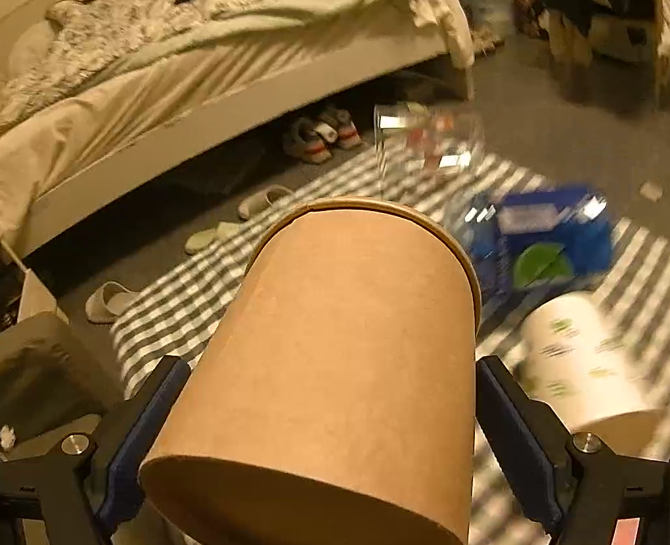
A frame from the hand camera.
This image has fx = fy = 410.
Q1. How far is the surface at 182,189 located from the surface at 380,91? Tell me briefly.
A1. I'd say 94.3 centimetres.

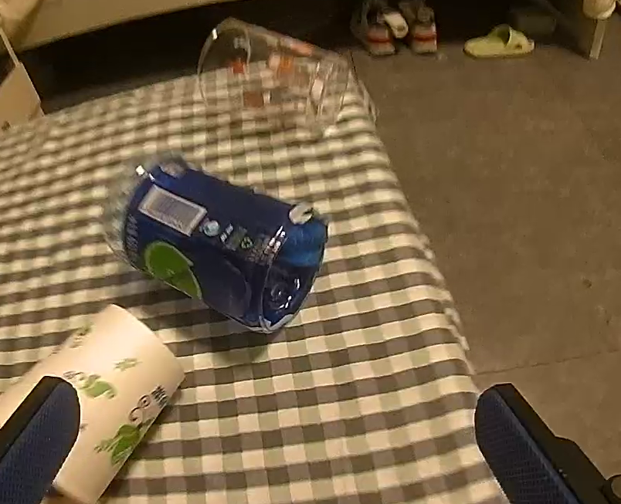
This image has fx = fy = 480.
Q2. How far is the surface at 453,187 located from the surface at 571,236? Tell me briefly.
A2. I'd say 28.4 centimetres.

